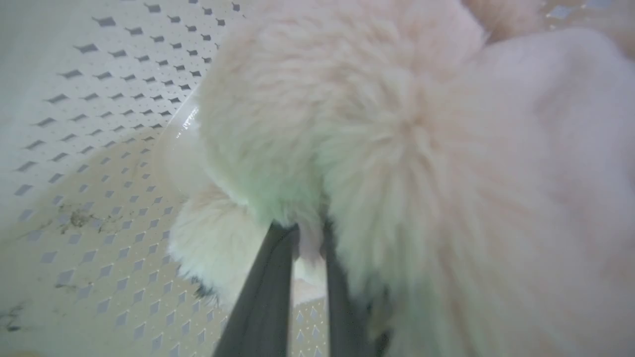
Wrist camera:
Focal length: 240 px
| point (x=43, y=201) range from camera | 131 millimeters. |
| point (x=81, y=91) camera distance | 118 millimeters. |
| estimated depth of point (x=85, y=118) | 134 millimeters. |
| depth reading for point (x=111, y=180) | 174 millimeters. |
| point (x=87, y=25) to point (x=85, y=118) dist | 63 millimeters. |
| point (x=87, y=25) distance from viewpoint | 93 millimeters. |
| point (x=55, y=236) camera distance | 134 millimeters. |
